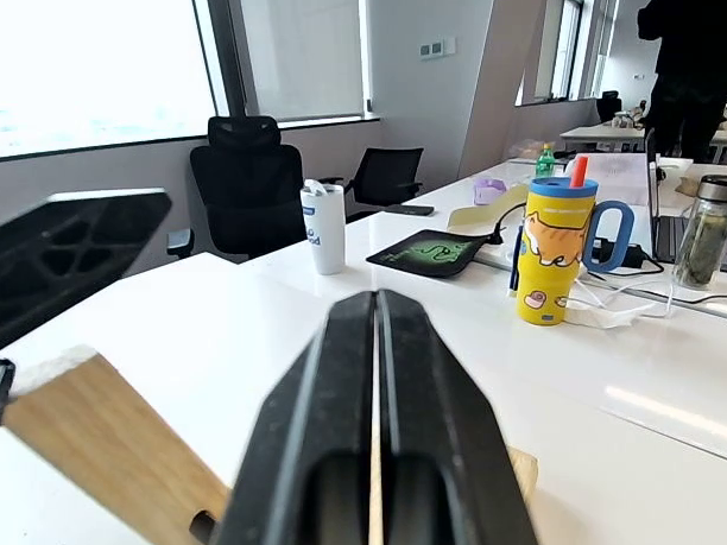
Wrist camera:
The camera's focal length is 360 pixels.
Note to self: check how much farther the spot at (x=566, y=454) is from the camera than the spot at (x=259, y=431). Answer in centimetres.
~23.9 cm
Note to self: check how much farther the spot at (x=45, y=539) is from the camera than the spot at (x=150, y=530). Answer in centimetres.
~11.0 cm
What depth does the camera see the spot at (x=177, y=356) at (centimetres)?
~46.9 cm
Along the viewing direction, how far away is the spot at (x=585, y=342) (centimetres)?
~42.9 cm
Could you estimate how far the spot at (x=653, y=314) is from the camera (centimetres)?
~46.6 cm
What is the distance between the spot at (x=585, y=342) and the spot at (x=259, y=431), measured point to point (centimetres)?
~46.9 cm
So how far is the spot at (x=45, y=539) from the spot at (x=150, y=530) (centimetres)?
~20.9 cm
